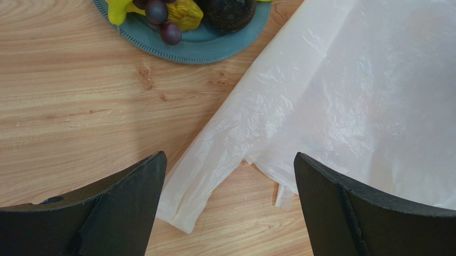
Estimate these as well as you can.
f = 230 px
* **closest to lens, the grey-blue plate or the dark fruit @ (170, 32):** the dark fruit
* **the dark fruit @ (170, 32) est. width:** 2.1 centimeters
